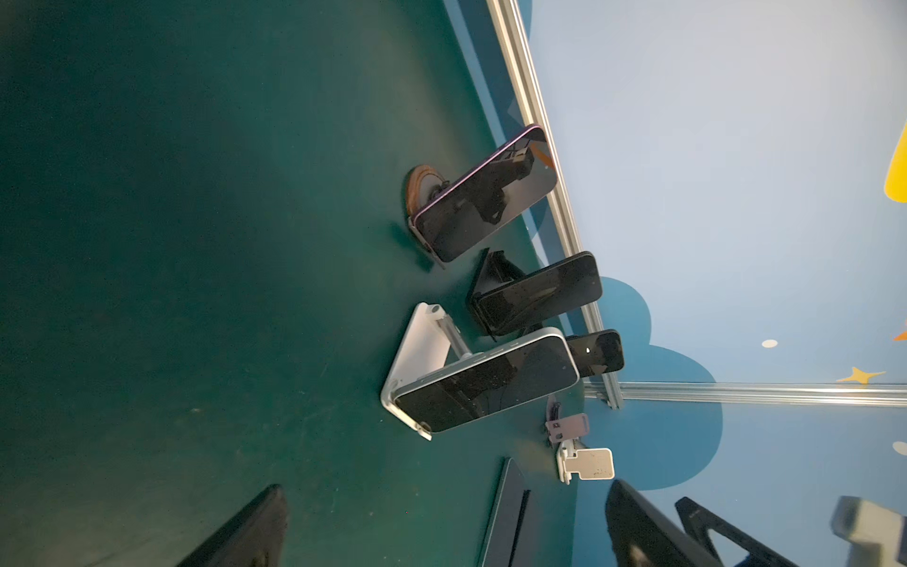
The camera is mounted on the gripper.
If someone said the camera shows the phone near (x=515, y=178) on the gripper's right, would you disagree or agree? agree
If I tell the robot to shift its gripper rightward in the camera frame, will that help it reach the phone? yes
